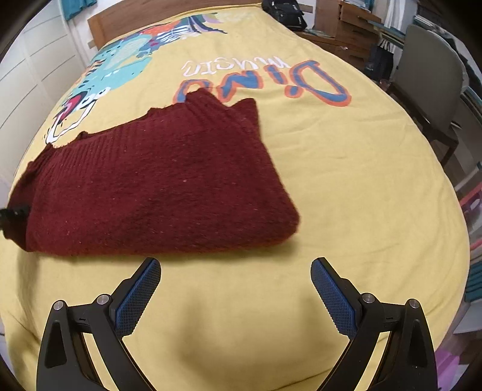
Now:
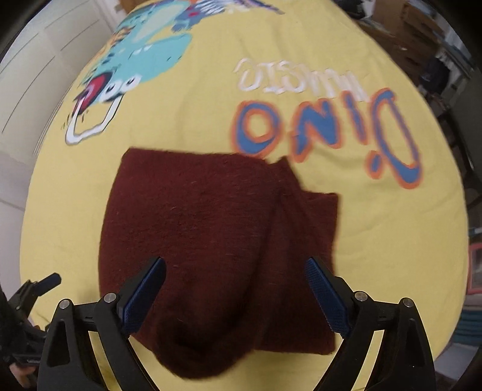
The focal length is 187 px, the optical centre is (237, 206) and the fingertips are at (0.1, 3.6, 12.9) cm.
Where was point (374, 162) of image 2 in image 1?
[292, 89]
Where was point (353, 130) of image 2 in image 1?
[273, 79]
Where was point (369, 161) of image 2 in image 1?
[286, 89]
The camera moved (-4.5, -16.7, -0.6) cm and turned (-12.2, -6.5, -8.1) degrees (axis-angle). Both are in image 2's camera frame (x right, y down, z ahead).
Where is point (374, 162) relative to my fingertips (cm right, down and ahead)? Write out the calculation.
Match in image 1: (292, 89)
Lens distortion: too large to triangulate
Depth by eye ~ 21.1 cm
Right of the camera ~ 19.9 cm
Down from the camera ~ -6.4 cm
From the fingertips = (right, down, depth) - fingertips = (19.9, -6.4, 21.1) - (0.1, 3.6, 12.9) = (19.8, -10.0, 8.2) cm
Between the fingers? no
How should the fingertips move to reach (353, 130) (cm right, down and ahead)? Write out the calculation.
Match in image 1: (273, 79)
Lens distortion: too large to triangulate
Depth by eye ~ 23.5 cm
Right of the camera ~ 18.4 cm
Down from the camera ~ -12.0 cm
From the fingertips = (right, down, depth) - fingertips = (18.4, -12.0, 23.5) - (0.1, 3.6, 12.9) = (18.3, -15.6, 10.6) cm
Between the fingers? no
